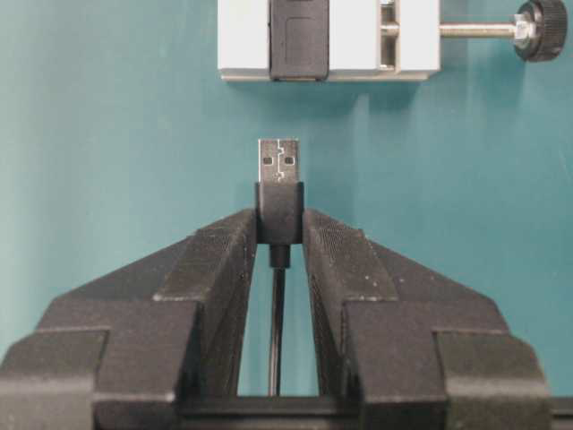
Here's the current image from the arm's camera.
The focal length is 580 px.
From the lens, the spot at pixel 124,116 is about 190 millimeters away.
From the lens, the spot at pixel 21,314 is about 191 millimeters away.
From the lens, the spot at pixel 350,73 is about 179 millimeters away.
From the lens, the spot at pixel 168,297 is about 87 millimeters away.
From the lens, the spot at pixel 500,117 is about 197 millimeters away.
